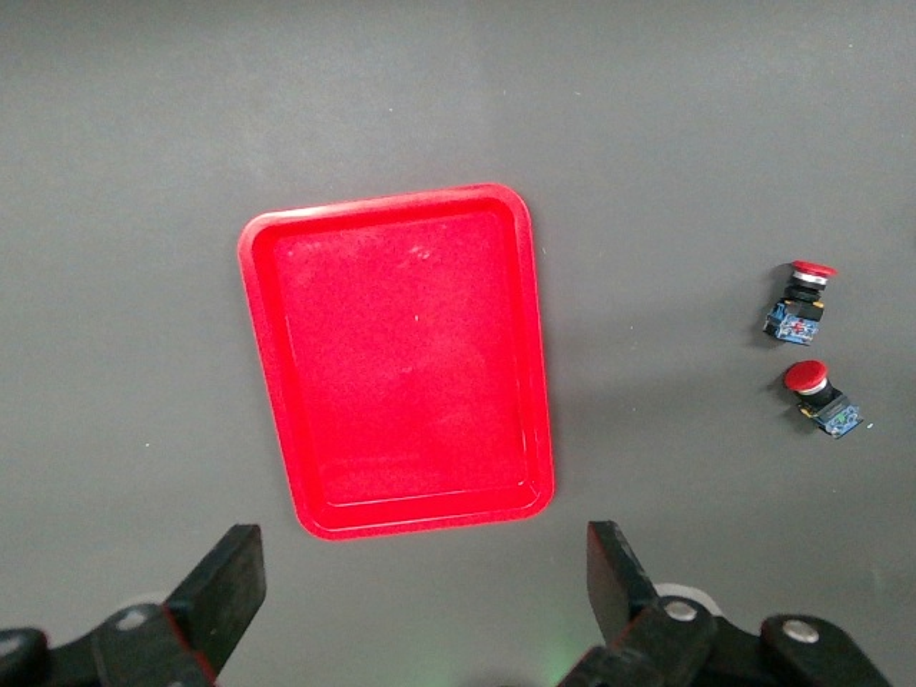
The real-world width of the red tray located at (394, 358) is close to 27.0 cm.
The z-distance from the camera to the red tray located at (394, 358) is 55.3 cm.
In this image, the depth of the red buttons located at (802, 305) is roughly 51.9 cm.
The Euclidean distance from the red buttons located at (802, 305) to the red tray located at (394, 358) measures 39.3 cm.
